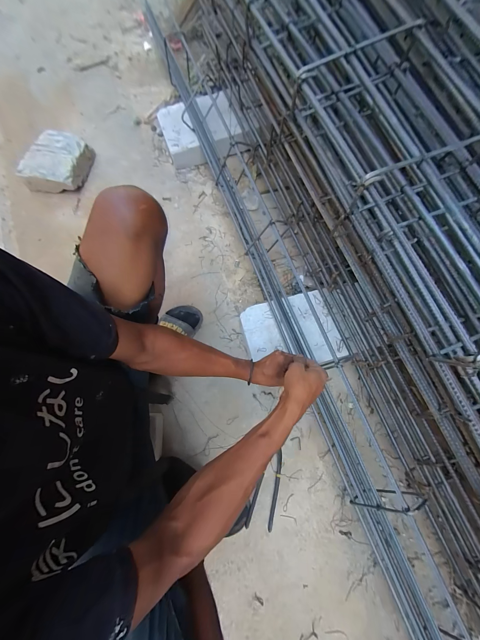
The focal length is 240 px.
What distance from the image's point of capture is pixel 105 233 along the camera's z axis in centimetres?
34.5

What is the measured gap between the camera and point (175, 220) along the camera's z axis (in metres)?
0.835

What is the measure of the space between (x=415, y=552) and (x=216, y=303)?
818 millimetres

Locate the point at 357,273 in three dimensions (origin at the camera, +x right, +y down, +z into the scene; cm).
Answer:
(23.3, -9.3, 47.9)

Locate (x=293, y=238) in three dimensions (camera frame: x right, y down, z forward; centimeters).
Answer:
(17.8, -27.3, 80.9)

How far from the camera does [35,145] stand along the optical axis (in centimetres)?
78.3

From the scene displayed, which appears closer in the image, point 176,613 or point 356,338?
point 176,613

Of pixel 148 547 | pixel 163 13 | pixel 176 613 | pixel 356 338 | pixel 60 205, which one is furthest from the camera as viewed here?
pixel 163 13

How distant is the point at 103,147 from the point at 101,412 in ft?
3.112

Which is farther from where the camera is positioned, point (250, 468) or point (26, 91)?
point (26, 91)

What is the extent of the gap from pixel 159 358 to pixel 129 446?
152 millimetres

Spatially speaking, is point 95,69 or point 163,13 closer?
point 95,69

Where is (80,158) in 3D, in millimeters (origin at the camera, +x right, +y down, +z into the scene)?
(-518, -525, 788)

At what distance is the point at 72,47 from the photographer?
98.5cm

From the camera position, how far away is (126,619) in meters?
0.212

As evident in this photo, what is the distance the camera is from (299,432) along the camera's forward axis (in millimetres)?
658

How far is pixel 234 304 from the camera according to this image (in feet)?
2.485

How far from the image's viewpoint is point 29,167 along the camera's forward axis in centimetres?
75.7

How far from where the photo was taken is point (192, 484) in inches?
13.64

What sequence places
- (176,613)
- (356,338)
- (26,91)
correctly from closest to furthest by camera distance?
(176,613)
(356,338)
(26,91)

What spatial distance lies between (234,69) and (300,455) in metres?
1.136

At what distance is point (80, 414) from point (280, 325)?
488mm

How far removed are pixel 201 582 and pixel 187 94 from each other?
123.8 cm
